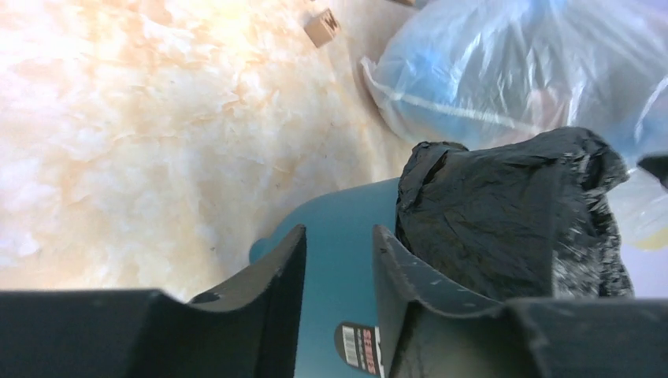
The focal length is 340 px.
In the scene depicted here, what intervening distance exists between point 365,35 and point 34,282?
1.627 ft

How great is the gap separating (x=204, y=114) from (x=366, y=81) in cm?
25.6

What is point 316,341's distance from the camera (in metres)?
0.232

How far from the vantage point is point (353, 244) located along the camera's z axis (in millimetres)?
233

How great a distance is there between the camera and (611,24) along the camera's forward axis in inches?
14.96

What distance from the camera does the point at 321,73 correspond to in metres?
0.453

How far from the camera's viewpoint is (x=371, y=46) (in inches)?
21.39

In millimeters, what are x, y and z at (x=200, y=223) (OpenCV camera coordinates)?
(-128, 32, 313)

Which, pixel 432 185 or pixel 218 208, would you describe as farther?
pixel 218 208

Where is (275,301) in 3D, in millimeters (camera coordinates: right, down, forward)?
(-15, 27, 81)

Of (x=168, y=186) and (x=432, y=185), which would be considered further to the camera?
(x=168, y=186)

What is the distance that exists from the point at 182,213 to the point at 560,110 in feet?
1.409

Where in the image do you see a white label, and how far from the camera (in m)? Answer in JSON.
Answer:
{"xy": [358, 346], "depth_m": 0.204}

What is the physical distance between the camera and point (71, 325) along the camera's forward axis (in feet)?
0.103

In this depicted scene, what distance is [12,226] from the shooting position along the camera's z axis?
0.728 ft

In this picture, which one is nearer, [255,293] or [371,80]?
[255,293]

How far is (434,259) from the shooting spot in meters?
0.174

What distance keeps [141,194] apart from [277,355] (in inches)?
9.76
